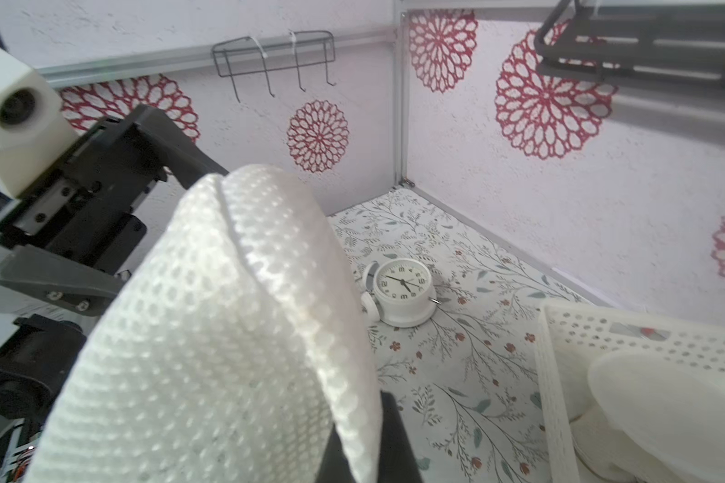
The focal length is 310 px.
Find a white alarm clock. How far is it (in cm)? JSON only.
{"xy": [399, 285], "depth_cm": 53.5}
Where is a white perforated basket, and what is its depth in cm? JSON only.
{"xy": [722, 365], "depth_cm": 40.3}
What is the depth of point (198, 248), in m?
0.07
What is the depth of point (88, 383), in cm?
8.0
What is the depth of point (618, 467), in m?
0.34
